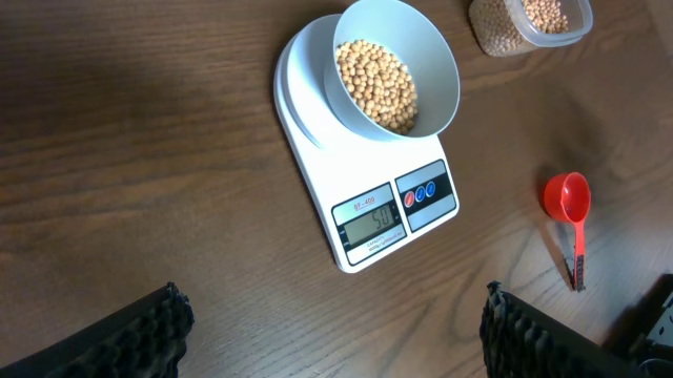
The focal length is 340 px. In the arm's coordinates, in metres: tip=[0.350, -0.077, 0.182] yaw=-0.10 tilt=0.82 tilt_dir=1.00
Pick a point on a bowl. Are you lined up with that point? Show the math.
Bowl: at (380, 21)
Going straight down, the gripper lands at: (229, 287)
Gap right in the picture ≈ 0.097 m
Gap up in the picture ≈ 0.224 m
Picture right, in the arm's axes = (cos(yaw), sin(yaw)) = (cos(-0.10), sin(-0.10)) = (0.995, -0.100)
Picture up, in the arm's axes = (-sin(yaw), cos(yaw)) = (0.100, 0.995)
Move = gap right · picture right + gap up · picture up = 0.097 · (0.995, -0.100) + 0.224 · (0.100, 0.995) = (0.119, 0.213) m
Target = tip + move = (0.350, -0.077) + (0.119, 0.213) = (0.469, 0.136) m
Length of the move = √(0.119² + 0.213²) = 0.244 m
Lined up (within 0.02 m)? 0.244 ≥ 0.02, so no
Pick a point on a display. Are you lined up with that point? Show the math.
Display: at (376, 219)
Going straight down, the gripper lands at: (229, 287)
Gap right in the picture ≈ 0.123 m
Gap up in the picture ≈ 0.060 m
Picture right, in the arm's axes = (cos(yaw), sin(yaw)) = (cos(-0.10), sin(-0.10)) = (0.995, -0.100)
Picture up, in the arm's axes = (-sin(yaw), cos(yaw)) = (0.100, 0.995)
Move = gap right · picture right + gap up · picture up = 0.123 · (0.995, -0.100) + 0.060 · (0.100, 0.995) = (0.128, 0.047) m
Target = tip + move = (0.350, -0.077) + (0.128, 0.047) = (0.478, -0.030) m
Length of the move = √(0.128² + 0.047²) = 0.136 m
Lined up (within 0.02 m)? 0.136 ≥ 0.02, so no
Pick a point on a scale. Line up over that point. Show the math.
Scale: at (380, 183)
Going straight down, the gripper lands at: (229, 287)
Gap right in the picture ≈ 0.123 m
Gap up in the picture ≈ 0.093 m
Picture right, in the arm's axes = (cos(yaw), sin(yaw)) = (cos(-0.10), sin(-0.10)) = (0.995, -0.100)
Picture up, in the arm's axes = (-sin(yaw), cos(yaw)) = (0.100, 0.995)
Move = gap right · picture right + gap up · picture up = 0.123 · (0.995, -0.100) + 0.093 · (0.100, 0.995) = (0.132, 0.080) m
Target = tip + move = (0.350, -0.077) + (0.132, 0.080) = (0.482, 0.003) m
Length of the move = √(0.132² + 0.080²) = 0.154 m
Lined up to begin with (within 0.02 m)? 0.154 ≥ 0.02, so no
